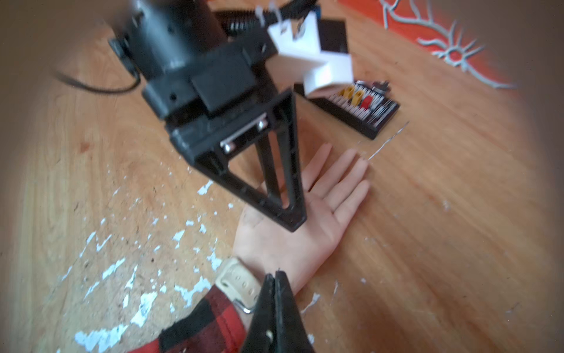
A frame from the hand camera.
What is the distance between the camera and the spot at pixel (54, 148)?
The spot at pixel (54, 148) sits about 25.5 cm away.
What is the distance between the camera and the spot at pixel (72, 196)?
The spot at pixel (72, 196) sits about 22.0 cm away.
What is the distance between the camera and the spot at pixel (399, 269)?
The spot at pixel (399, 269) sits about 18.5 cm away.
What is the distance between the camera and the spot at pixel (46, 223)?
The spot at pixel (46, 223) sits about 20.3 cm away.
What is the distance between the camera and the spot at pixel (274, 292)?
The spot at pixel (274, 292) sits about 8.0 cm away.
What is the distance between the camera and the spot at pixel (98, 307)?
The spot at pixel (98, 307) sits about 16.6 cm away.
